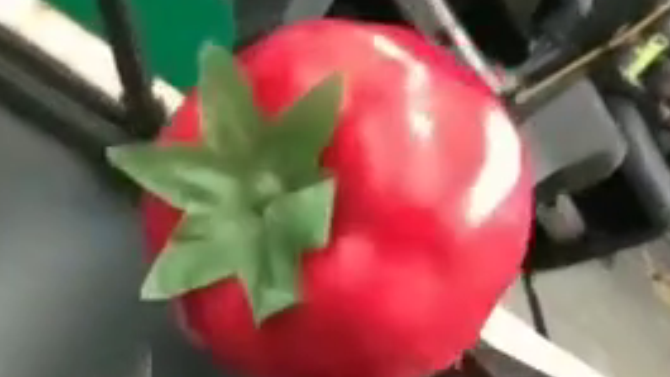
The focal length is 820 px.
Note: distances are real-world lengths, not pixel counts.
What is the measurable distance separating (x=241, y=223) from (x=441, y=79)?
0.04 metres

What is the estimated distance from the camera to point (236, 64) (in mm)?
132

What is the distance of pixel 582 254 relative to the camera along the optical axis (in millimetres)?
255

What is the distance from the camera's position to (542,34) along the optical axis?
9.41 inches

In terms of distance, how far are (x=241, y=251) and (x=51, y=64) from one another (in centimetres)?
54.8

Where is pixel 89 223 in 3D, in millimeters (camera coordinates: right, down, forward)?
(-162, 23, 532)

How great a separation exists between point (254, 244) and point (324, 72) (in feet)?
0.09

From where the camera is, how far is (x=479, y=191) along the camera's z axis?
0.13m

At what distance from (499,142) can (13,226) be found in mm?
411

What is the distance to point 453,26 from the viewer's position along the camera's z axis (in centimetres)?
22.9

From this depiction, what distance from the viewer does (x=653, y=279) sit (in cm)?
452.3

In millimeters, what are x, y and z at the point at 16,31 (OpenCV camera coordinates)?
(-247, -121, 626)

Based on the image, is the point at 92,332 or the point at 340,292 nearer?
the point at 340,292

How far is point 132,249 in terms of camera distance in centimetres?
53.9

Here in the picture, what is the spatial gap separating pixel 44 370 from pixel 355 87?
33.9 cm

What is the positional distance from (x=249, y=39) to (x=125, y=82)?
43.6 centimetres

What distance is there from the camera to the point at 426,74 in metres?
0.13

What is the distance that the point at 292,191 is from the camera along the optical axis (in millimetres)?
124

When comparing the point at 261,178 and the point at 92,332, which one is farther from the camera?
the point at 92,332

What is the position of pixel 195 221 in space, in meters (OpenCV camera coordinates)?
(-0.021, 0.005, 0.125)

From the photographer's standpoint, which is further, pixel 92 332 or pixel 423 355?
pixel 92 332
